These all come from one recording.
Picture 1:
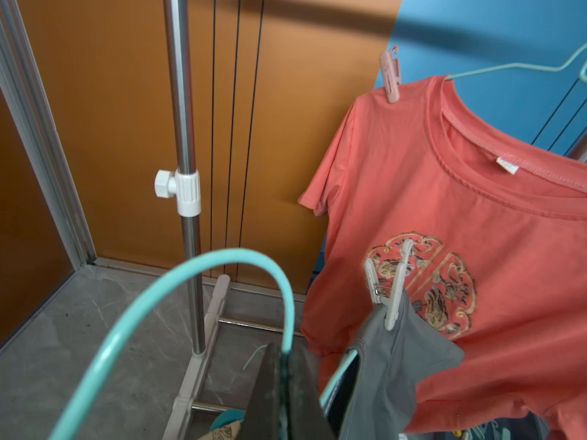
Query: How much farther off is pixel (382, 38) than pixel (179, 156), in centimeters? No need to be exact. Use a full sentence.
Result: The depth offset of pixel (382, 38) relative to pixel (179, 156) is 13 centimetres.
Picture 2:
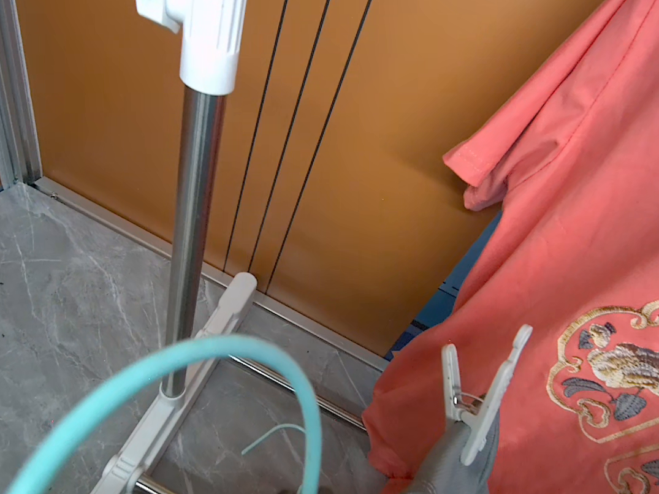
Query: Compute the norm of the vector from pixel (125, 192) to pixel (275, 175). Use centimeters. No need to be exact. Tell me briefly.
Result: The distance of pixel (125, 192) from pixel (275, 175) is about 25 centimetres.
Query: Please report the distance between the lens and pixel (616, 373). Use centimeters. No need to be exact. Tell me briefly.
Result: The camera is separated from pixel (616, 373) by 26 centimetres.
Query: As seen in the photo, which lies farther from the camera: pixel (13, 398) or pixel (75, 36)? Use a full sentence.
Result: Of the pair pixel (13, 398) and pixel (75, 36), the one farther out is pixel (75, 36).
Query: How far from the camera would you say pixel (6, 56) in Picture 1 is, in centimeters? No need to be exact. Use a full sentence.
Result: Measured from the camera, pixel (6, 56) in Picture 1 is 38 centimetres away.
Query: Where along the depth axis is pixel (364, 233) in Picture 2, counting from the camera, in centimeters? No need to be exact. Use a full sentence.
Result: In camera coordinates, pixel (364, 233) in Picture 2 has a depth of 51 centimetres.
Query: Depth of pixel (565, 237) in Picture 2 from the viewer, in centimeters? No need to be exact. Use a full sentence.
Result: Relative to the camera, pixel (565, 237) in Picture 2 sits at a depth of 29 centimetres.
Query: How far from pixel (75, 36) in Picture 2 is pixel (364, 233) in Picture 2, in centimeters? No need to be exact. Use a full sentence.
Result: From pixel (364, 233) in Picture 2 to pixel (75, 36) in Picture 2 it is 40 centimetres.
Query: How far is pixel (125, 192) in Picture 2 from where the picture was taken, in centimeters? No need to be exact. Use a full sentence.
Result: The distance between the lens and pixel (125, 192) in Picture 2 is 60 centimetres.
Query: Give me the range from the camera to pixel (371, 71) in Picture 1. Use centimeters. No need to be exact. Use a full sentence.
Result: Pixel (371, 71) in Picture 1 has a depth from the camera of 41 centimetres.
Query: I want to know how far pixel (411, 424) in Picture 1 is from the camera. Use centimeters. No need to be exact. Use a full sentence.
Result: Along the camera's viewing axis, pixel (411, 424) in Picture 1 is 42 centimetres out.
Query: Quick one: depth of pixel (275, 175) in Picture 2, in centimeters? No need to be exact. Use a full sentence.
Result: The distance between the lens and pixel (275, 175) in Picture 2 is 50 centimetres.
